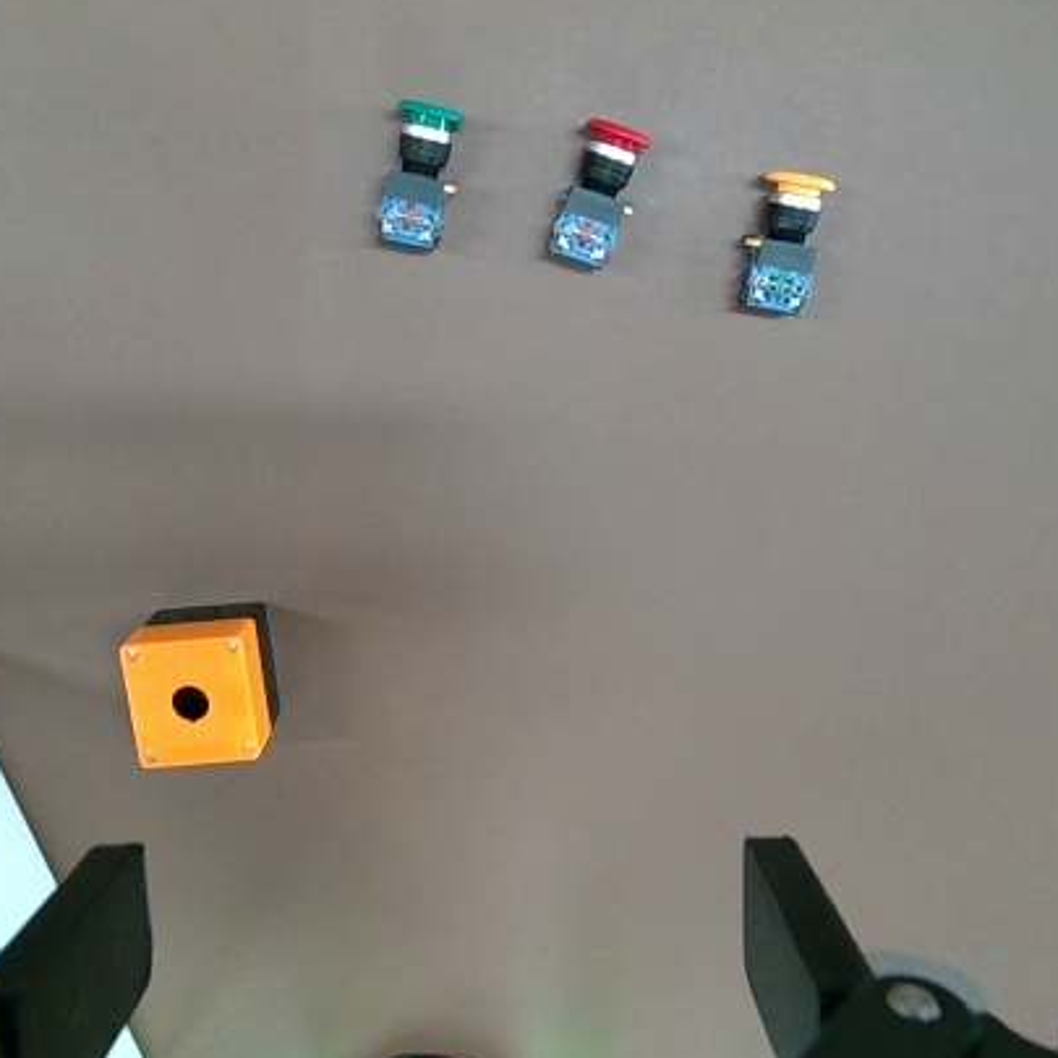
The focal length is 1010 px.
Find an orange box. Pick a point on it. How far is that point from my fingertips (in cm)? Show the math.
Where the fingertips would meet: pixel (446, 858), depth ≈ 16.4 cm
Orange box: pixel (202, 693), depth ≈ 59.1 cm
Ahead = object depth - fingertip depth = 59.1 - 16.4 = 42.7 cm
Right of the fingertips ≈ -17.1 cm
Down from the fingertips ≈ 5.9 cm
Straight-line distance = sqrt(ahead^2 + right^2 + down^2) = sqrt(42.7^2 + (-17.1)^2 + 5.9^2) = 46.4 cm
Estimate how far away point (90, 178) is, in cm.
57.8
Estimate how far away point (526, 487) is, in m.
0.619
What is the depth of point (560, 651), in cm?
64.2
